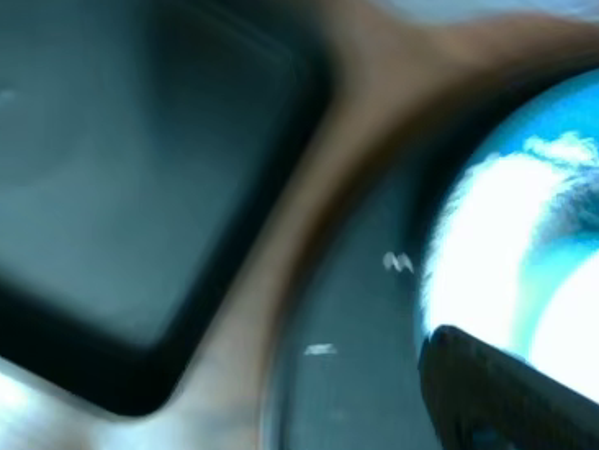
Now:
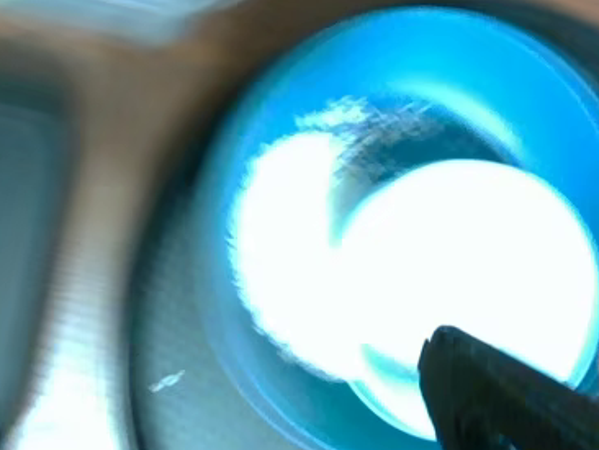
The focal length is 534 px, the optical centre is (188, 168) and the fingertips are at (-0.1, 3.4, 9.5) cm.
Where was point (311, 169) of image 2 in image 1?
[526, 193]
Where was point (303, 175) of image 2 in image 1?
[516, 197]
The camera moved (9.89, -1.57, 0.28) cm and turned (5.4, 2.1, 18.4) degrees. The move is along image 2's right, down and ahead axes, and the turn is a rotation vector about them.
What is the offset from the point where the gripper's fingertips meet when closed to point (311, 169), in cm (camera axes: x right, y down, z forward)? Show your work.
In image 1: (526, 193)
Lens distortion: small
With the camera's turn undone = (526, 193) rotated by (-5.4, -2.1, -18.4) degrees = (498, 139)
Shift in x = 498 − 311 = 187 px
Pixels from centre = 498 − 188 = 310 px
Depth = (focal length × move right − pixels from centre × move ahead) / shift = (534 × 9.89 − 310 × 0.28) / 187 = (5281.26 − 86.8) / 187 = 5194.46 / 187 = 27.8 cm
Right of the camera = (x − centre x) × depth / focal length = (311 − 188) × 27.8 / 534 = 6.4 cm
Down from the camera = (y − centre y) × depth / focal length = (169 − 168) × 27.8 / 534 = 0.1 cm
From the fingertips = (right, down, depth) − fingertips = (6.4, 0.1, 27.8) − (-0.1, 3.4, 9.5) = (6.5, -3.3, 18.3) cm
Would the fingertips close on that exact spot? no
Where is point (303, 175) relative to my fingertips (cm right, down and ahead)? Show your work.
In image 1: (516, 197)
Lens distortion: small
With the camera's turn undone = (516, 197) rotated by (-5.4, -2.1, -18.4) degrees = (491, 146)
Shift in x = 491 − 303 = 188 px
Pixels from centre = 491 − 188 = 303 px
Depth = (focal length × move right − pixels from centre × move ahead) / shift = (534 × 9.89 − 303 × 0.28) / 188 = (5281.26 − 84.84) / 188 = 5196.42 / 188 = 27.6 cm
Right of the camera = (x − centre x) × depth / focal length = (303 − 188) × 27.6 / 534 = 5.9 cm
Down from the camera = (y − centre y) × depth / focal length = (175 − 168) × 27.6 / 534 = 0.4 cm
From the fingertips = (right, down, depth) − fingertips = (5.9, 0.4, 27.6) − (-0.1, 3.4, 9.5) = (6.0, -3.0, 18.1) cm
Would the fingertips close on that exact spot? no
